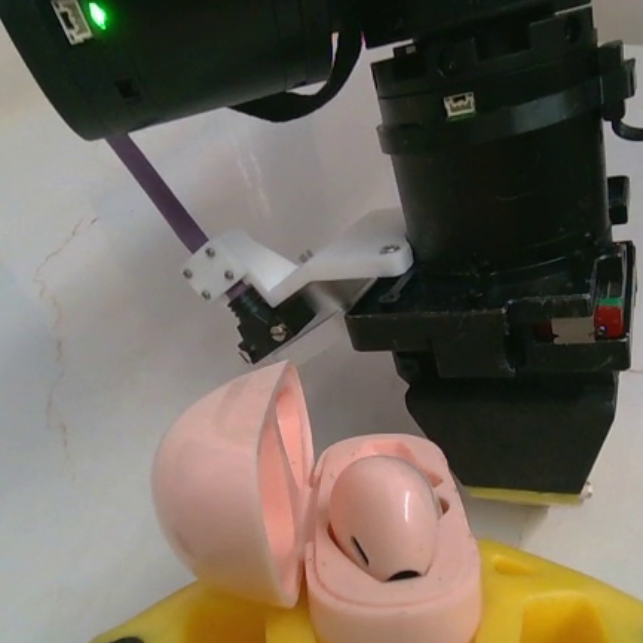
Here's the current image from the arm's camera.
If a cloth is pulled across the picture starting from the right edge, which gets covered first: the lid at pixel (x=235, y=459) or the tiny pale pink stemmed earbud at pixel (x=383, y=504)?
The tiny pale pink stemmed earbud.
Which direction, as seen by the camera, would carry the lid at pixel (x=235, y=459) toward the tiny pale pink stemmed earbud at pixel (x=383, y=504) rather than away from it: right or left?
Right.
